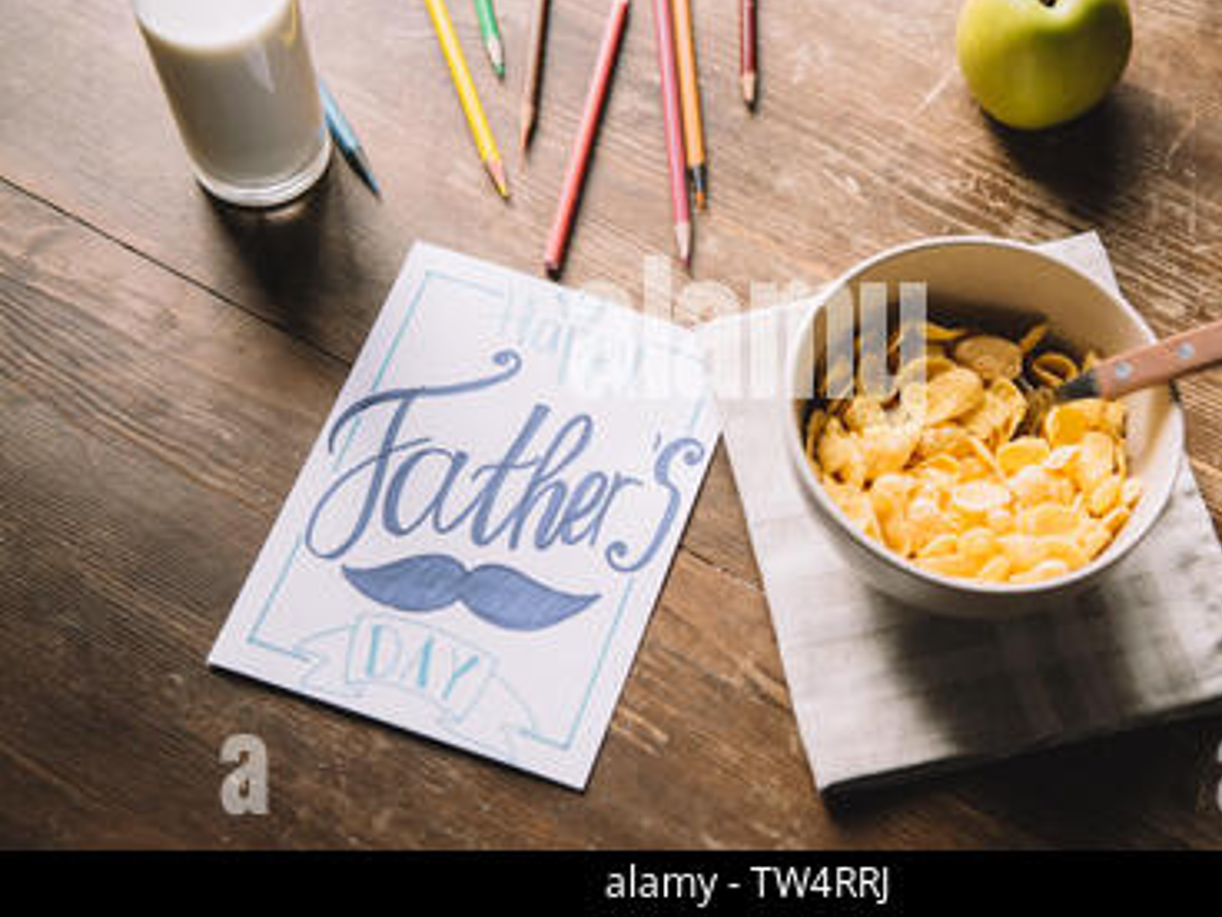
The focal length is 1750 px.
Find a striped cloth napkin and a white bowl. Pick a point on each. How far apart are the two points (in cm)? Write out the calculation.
Striped cloth napkin: pixel (971, 666), depth ≈ 68.4 cm
White bowl: pixel (994, 307), depth ≈ 70.9 cm
Gap across the image ≈ 14.2 cm
Depth gap = 70.9 - 68.4 = 2.5 cm
Distance = sqrt(gap across the image^2 + depth gap^2) = sqrt(14.2^2 + 2.5^2) = 14.4 cm
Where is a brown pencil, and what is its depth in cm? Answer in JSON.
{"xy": [685, 44], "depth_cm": 79.5}
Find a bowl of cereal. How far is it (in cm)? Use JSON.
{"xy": [974, 426], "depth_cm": 69.9}
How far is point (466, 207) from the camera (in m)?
0.77
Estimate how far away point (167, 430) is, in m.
0.72
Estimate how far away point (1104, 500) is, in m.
0.66
